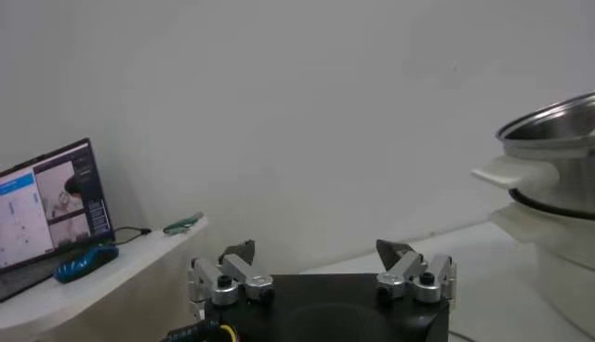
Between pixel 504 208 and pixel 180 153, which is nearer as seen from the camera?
pixel 504 208

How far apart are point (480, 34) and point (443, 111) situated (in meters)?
0.157

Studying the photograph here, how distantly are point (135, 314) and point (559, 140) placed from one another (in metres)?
1.009

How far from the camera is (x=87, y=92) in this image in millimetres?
763

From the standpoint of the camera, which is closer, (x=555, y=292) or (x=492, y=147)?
(x=555, y=292)

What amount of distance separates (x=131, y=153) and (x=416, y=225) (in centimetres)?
71.3

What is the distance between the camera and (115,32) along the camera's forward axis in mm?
723

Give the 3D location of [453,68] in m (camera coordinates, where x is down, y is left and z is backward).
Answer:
(-0.212, -0.307, -0.609)

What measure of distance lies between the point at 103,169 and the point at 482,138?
907mm

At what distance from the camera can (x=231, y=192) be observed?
0.739 meters

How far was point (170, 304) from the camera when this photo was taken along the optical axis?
828 millimetres

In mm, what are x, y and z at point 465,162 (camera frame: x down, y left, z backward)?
(-24, -345, -635)

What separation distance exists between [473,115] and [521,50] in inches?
5.69

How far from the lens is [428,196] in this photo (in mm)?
660

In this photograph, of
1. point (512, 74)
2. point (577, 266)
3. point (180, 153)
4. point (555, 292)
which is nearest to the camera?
point (577, 266)

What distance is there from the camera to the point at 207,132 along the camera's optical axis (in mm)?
723

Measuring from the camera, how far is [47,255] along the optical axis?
2.405 ft

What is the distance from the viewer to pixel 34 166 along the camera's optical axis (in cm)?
74.0

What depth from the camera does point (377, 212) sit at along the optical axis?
0.684 m

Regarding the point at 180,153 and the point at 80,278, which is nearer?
the point at 80,278

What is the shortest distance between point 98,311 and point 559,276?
1.075m

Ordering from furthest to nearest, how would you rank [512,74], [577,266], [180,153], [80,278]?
[180,153] → [512,74] → [80,278] → [577,266]

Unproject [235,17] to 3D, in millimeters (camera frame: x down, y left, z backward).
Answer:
(-344, 142, -667)
